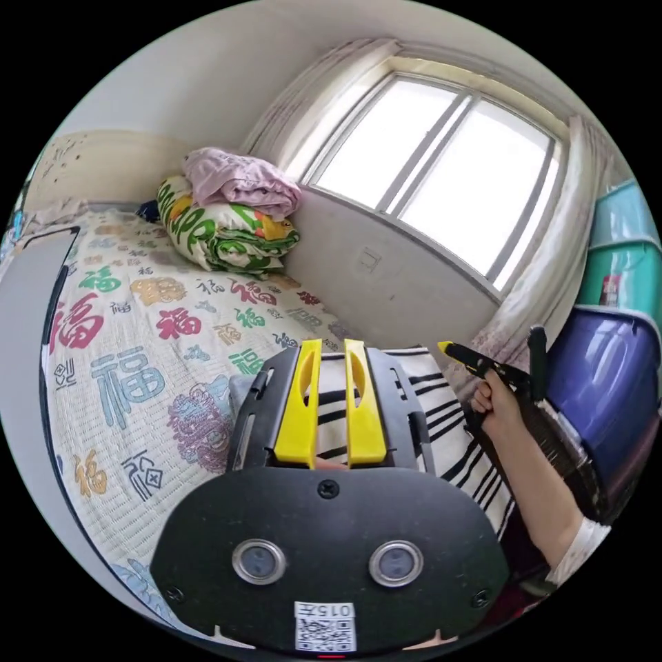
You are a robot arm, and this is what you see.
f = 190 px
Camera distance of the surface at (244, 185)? Roughly 0.715 m.
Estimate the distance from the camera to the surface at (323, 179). 1.364 m or so.
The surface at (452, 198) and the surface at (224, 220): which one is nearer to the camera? The surface at (224, 220), by the look of it.
